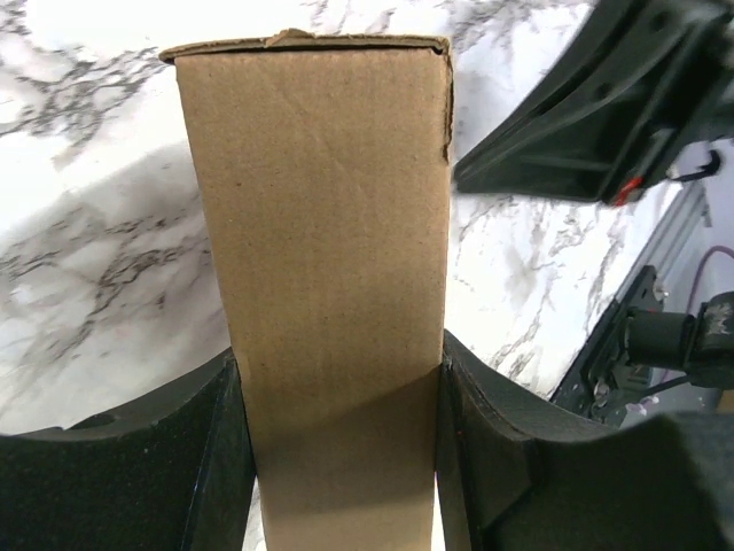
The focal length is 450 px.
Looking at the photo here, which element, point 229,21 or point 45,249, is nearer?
point 45,249

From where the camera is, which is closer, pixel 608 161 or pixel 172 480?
pixel 172 480

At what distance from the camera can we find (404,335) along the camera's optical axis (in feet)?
0.338

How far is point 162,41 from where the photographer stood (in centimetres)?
20.7

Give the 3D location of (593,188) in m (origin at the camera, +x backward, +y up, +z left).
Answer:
(-0.246, 0.051, -0.122)

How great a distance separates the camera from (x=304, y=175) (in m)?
0.085

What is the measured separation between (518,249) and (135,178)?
0.299m

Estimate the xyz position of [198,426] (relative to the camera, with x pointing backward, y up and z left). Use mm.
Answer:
(-83, -27, 32)

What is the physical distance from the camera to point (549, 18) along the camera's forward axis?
406mm

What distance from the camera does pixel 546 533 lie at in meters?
0.057

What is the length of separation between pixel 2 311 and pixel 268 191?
0.513 feet

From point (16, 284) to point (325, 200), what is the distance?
0.528 feet

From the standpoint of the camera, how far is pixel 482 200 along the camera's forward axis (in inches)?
13.93

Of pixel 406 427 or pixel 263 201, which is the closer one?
pixel 263 201

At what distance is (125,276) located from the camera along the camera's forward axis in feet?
0.660

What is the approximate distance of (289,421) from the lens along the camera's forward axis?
0.113 m

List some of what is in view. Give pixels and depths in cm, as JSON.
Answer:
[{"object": "box", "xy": [328, 276], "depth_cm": 9.5}]

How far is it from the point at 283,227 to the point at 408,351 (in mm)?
41
